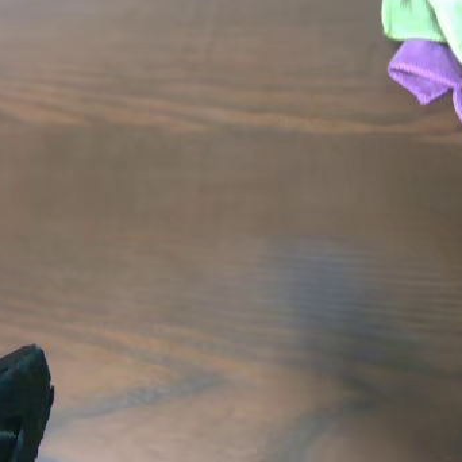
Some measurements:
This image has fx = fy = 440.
How far should I advance the hand so its fingertips are level with the cloth located at [426, 69]? Tell me briefly.
Answer: 27.1cm ahead.
Would you need to slide right to line up with the cloth located at [426, 69]?
Answer: yes
